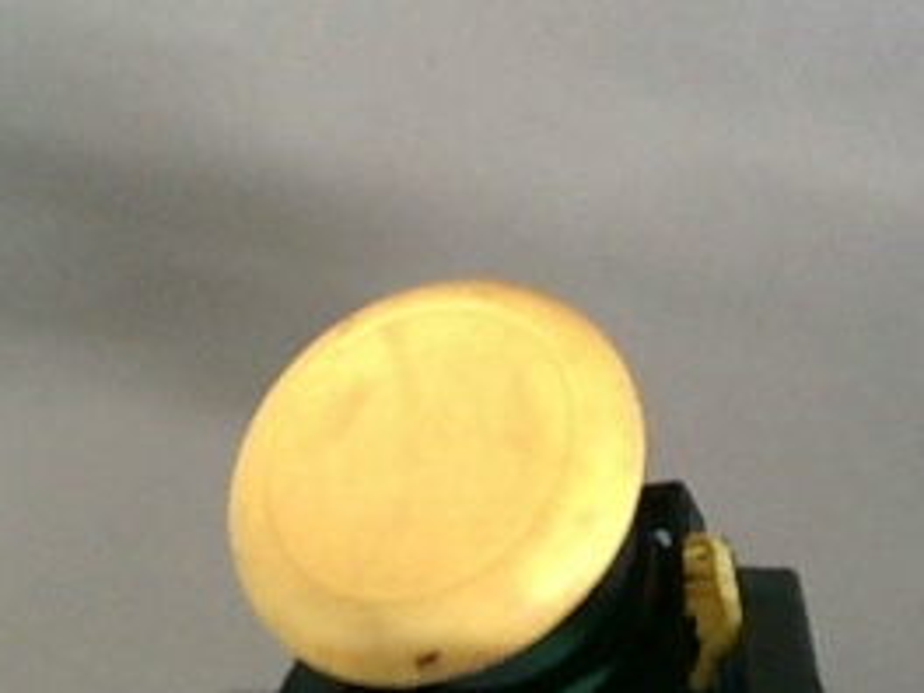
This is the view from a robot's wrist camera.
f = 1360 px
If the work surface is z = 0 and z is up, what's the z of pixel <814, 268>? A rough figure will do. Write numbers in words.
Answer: Zero centimetres
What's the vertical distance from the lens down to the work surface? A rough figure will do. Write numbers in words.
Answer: Twenty-six centimetres
